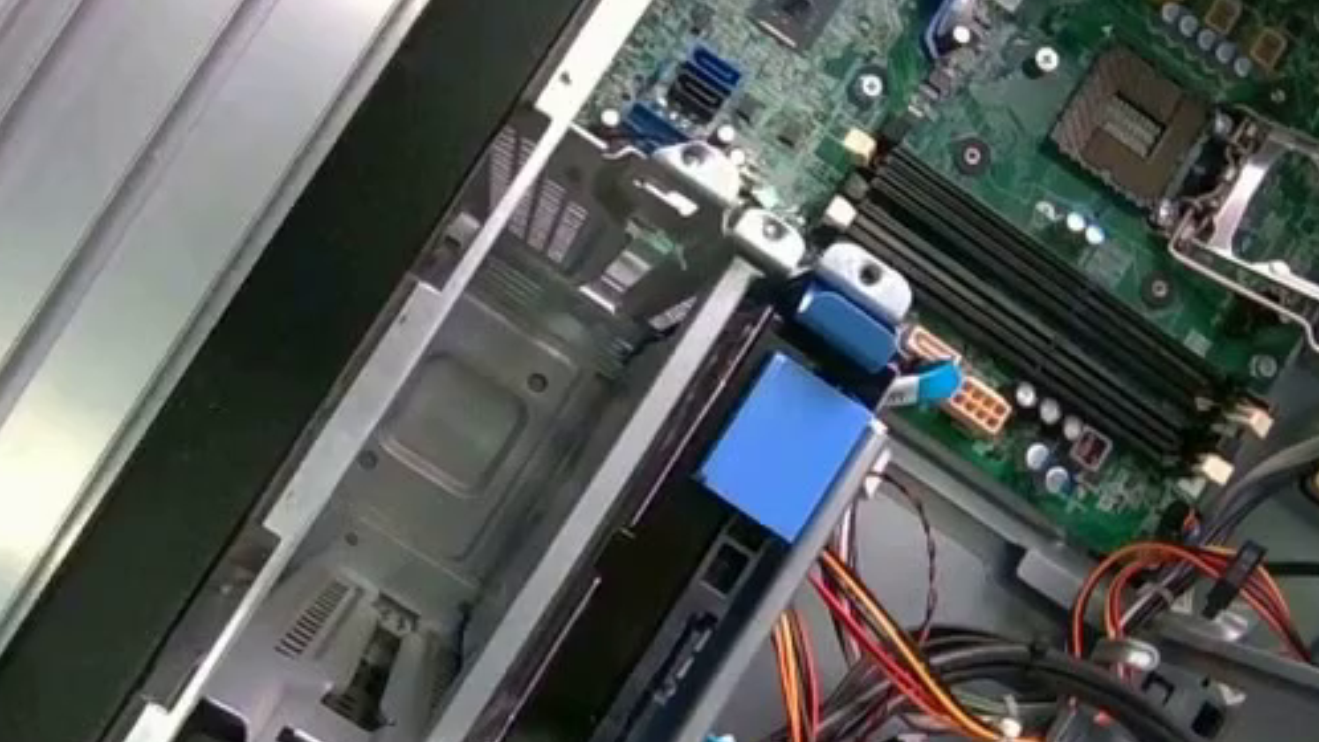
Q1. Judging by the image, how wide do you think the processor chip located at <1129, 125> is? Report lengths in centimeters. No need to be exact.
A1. 4

